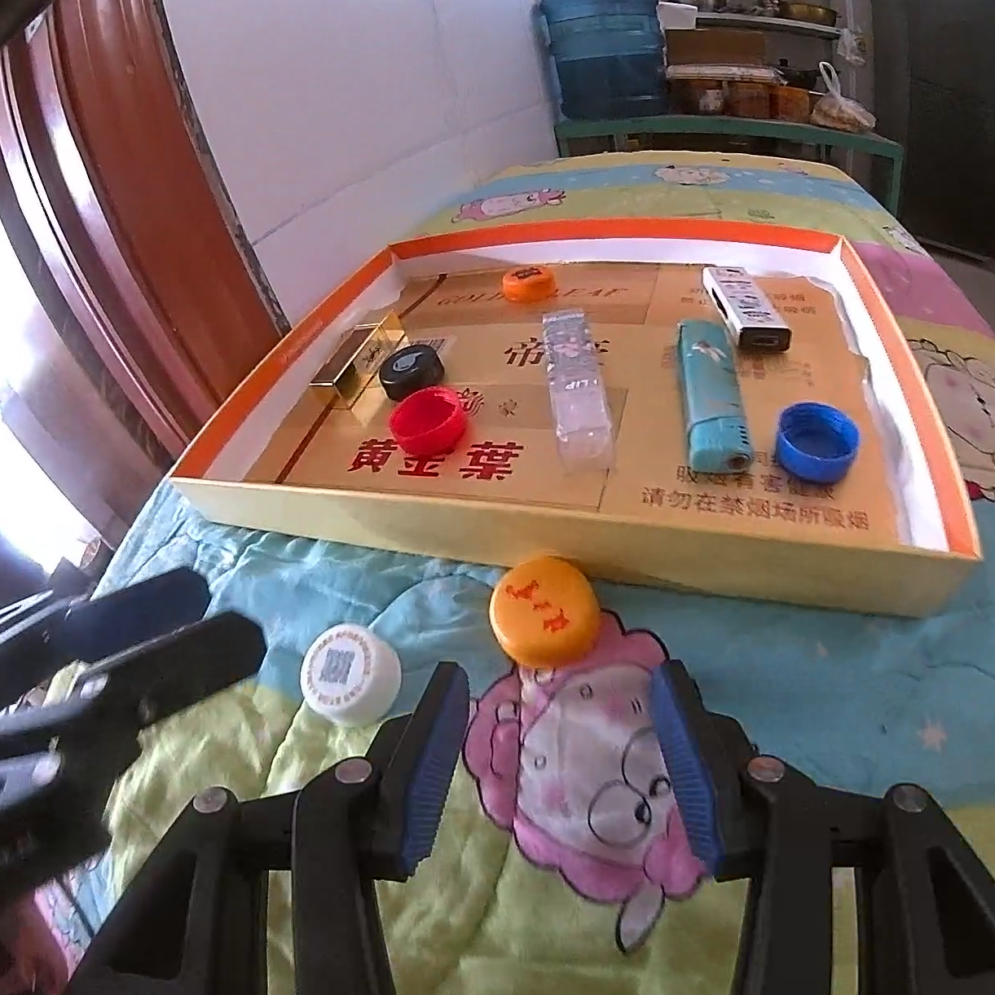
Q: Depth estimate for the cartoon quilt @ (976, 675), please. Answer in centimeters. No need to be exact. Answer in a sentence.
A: From where the picture was taken, the cartoon quilt @ (976, 675) is about 11 cm away.
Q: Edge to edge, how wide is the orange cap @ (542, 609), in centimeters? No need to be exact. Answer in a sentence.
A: The orange cap @ (542, 609) measures 3 cm across.
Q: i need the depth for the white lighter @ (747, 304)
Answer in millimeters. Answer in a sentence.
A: From where the picture was taken, the white lighter @ (747, 304) is about 207 mm away.
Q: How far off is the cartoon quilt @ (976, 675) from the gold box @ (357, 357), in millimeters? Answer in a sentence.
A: The 3D distance between the gold box @ (357, 357) and the cartoon quilt @ (976, 675) comes to 286 mm.
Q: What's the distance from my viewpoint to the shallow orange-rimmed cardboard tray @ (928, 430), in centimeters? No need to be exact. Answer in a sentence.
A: In camera coordinates, the shallow orange-rimmed cardboard tray @ (928, 430) has a depth of 13 cm.
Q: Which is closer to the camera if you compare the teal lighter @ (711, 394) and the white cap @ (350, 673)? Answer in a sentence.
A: When the teal lighter @ (711, 394) and the white cap @ (350, 673) are compared by distance to the camera, the closer is the white cap.
